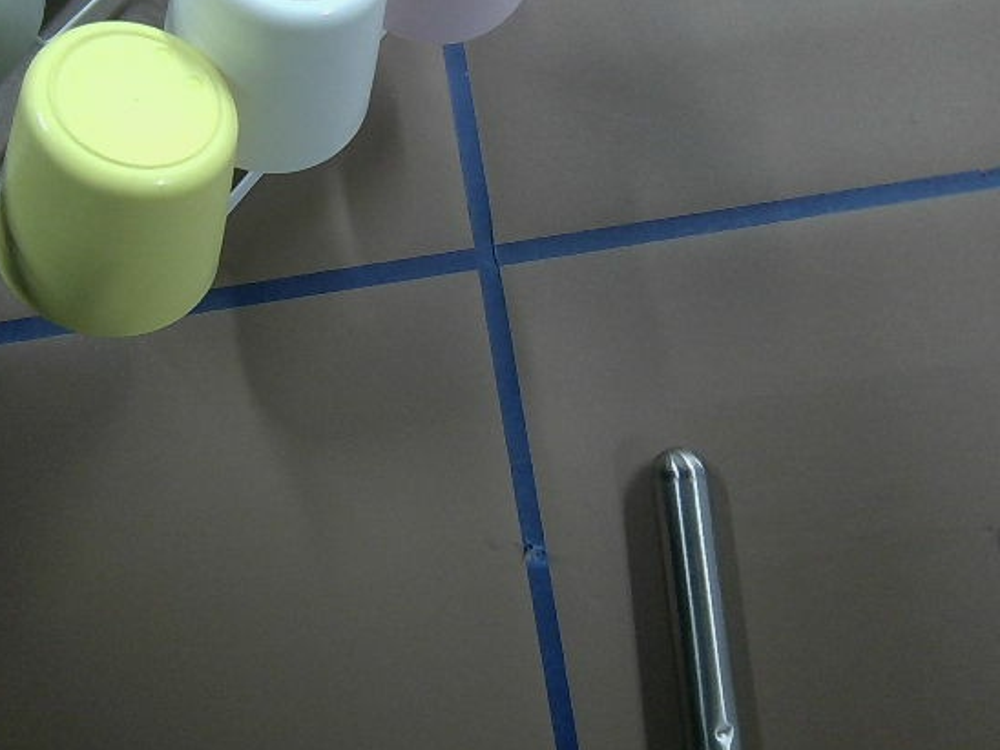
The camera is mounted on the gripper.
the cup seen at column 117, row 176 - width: 2.4 in
